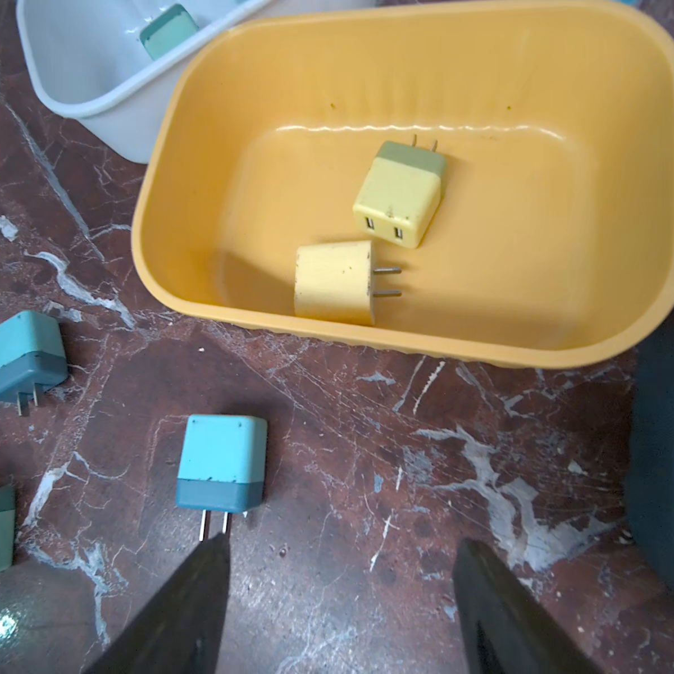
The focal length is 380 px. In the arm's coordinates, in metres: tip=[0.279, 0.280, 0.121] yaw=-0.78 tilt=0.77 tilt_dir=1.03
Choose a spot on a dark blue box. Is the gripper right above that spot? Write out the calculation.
Dark blue box: pixel (669, 467)
Spot straight below the gripper: (388, 504)
Gap right in the image ~ 0.102 m
Gap up in the image ~ 0.021 m
Image right, in the arm's axes = (cos(yaw), sin(yaw)) = (cos(-0.78), sin(-0.78)) = (0.711, -0.703)
Image up, in the arm's axes = (-sin(yaw), cos(yaw)) = (0.703, 0.711)
Move = gap right * image right + gap up * image up = 0.102 * (0.711, -0.703) + 0.021 * (0.703, 0.711) = (0.087, -0.057) m
New position = tip + move = (0.279, 0.280) + (0.087, -0.057) = (0.366, 0.223) m
Length of the move = sqrt(0.087**2 + (-0.057)**2) = 0.104 m
Lined up (within 0.02 m)? 0.104 >= 0.02, so no
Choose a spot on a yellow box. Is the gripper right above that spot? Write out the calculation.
Yellow box: pixel (454, 71)
Spot straight below the gripper: (388, 504)
Gap right in the image ~ 0.046 m
Gap up in the image ~ 0.215 m
Image right, in the arm's axes = (cos(yaw), sin(yaw)) = (cos(-0.78), sin(-0.78)) = (0.711, -0.703)
Image up, in the arm's axes = (-sin(yaw), cos(yaw)) = (0.703, 0.711)
Move = gap right * image right + gap up * image up = 0.046 * (0.711, -0.703) + 0.215 * (0.703, 0.711) = (0.184, 0.121) m
New position = tip + move = (0.279, 0.280) + (0.184, 0.121) = (0.463, 0.401) m
Length of the move = sqrt(0.184**2 + 0.121**2) = 0.220 m
Lined up (within 0.02 m)? 0.220 >= 0.02, so no
